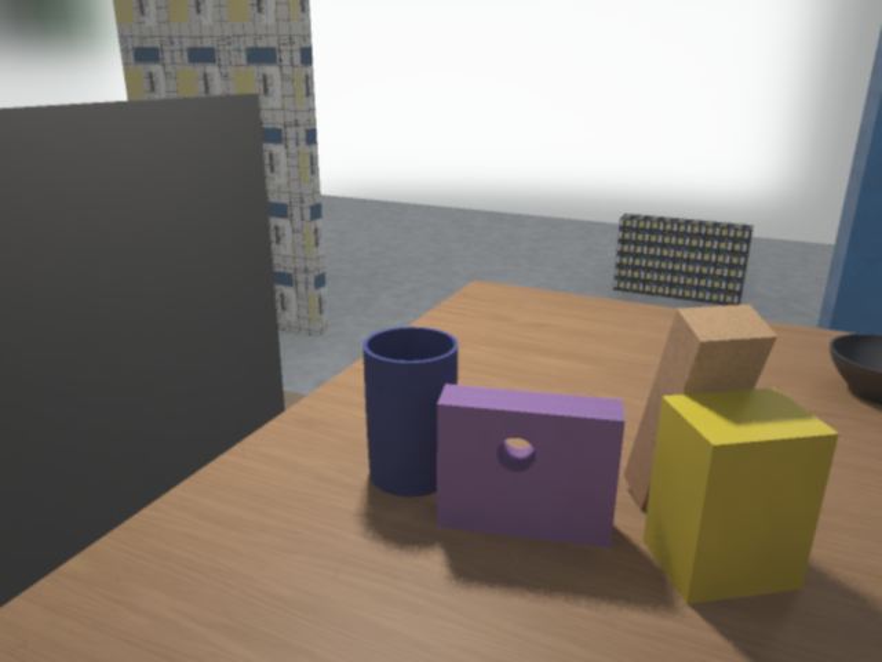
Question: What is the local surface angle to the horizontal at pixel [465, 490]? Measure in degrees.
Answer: 90°

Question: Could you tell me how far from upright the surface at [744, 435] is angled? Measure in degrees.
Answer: 89°

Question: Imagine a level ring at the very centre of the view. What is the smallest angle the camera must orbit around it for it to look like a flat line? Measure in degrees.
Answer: 21°

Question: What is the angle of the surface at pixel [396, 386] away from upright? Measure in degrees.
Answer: 0°

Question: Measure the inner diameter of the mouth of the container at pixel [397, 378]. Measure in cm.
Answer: 5 centimeters

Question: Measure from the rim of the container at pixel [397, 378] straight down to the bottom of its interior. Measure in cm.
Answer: 9 centimeters

